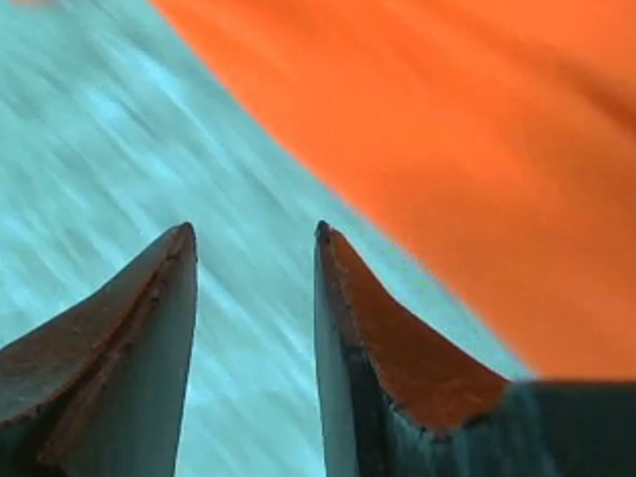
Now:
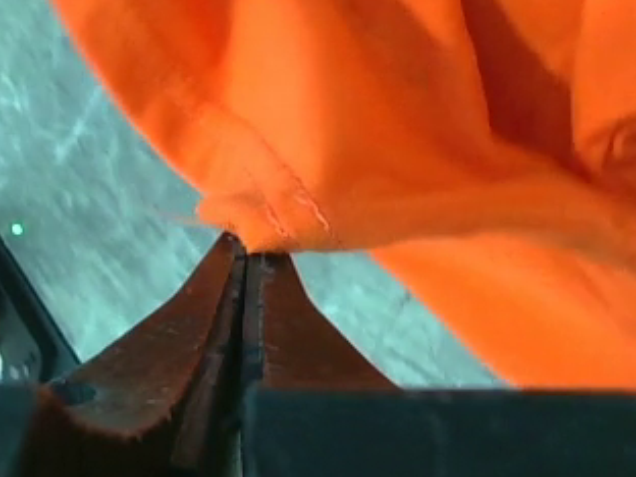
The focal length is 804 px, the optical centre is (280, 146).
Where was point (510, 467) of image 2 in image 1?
on the gripper
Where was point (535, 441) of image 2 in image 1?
on the gripper
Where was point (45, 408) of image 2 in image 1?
on the gripper
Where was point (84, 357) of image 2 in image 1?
out of view
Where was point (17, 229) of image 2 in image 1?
out of view
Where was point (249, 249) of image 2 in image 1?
on the gripper
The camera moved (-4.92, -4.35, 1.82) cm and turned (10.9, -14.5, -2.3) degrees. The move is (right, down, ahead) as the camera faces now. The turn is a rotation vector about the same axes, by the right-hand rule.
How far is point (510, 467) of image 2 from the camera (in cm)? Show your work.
In image 1: it moves with the camera, so can't triangulate
Depth ≈ 3.2 cm
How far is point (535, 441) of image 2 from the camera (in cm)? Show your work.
In image 1: it moves with the camera, so can't triangulate
Depth ≈ 3.2 cm
